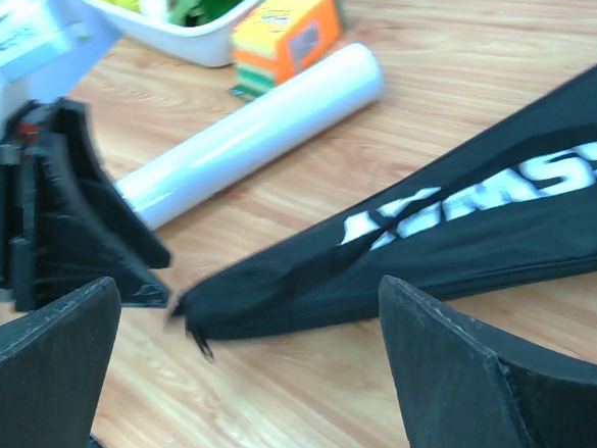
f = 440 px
Which way must you shift to be aligned with the bag located at (549, 201): left or right? Tell me briefly.
Answer:
right
Distance from the jaw tips to the bag located at (549, 201) along the approach axis? Tell me briefly.
Answer:
Estimated 14.2 centimetres.
